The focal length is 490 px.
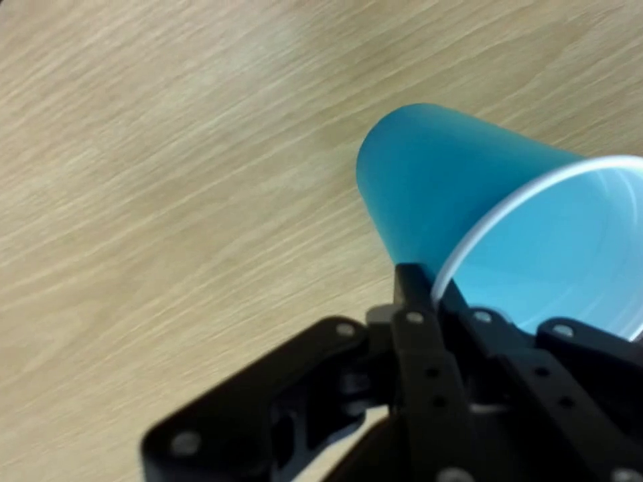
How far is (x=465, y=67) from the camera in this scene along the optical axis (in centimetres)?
27.3

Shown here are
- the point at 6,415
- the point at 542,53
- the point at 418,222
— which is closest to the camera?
the point at 418,222

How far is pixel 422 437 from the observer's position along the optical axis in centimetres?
7.8

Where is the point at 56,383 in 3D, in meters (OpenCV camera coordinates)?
(-0.210, 0.113, 0.395)

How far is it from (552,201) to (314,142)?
147 millimetres

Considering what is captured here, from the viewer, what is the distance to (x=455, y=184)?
6.31 inches

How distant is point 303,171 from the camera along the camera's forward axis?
30.6 centimetres

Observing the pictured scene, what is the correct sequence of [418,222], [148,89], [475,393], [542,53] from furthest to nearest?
[148,89], [542,53], [418,222], [475,393]

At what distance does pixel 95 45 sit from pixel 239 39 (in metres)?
0.081

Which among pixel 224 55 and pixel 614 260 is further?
pixel 224 55

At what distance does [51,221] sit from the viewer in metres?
0.331

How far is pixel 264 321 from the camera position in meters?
0.359

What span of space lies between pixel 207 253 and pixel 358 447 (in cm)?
26.4

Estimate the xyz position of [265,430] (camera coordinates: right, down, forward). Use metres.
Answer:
(-0.010, 0.035, 0.091)

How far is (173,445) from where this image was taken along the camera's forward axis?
8.5 centimetres

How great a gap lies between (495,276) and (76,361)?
326mm

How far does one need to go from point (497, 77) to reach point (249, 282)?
0.205 meters

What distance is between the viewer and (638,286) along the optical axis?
17.8cm

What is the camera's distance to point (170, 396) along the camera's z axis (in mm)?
396

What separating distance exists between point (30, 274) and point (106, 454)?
0.593 ft

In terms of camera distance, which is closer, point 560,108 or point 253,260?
point 560,108

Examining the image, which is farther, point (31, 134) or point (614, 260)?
point (31, 134)

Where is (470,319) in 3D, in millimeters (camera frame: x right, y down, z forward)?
(39, 20, 127)
